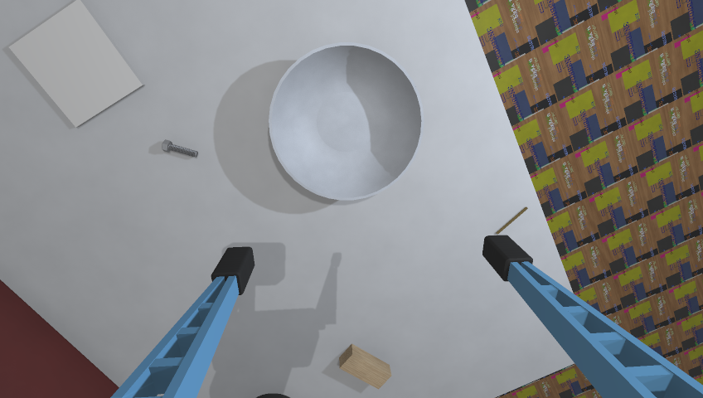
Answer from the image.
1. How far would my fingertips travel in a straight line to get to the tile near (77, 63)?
16.7 inches
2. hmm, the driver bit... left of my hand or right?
Right
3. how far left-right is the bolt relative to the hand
Left 7.5 inches
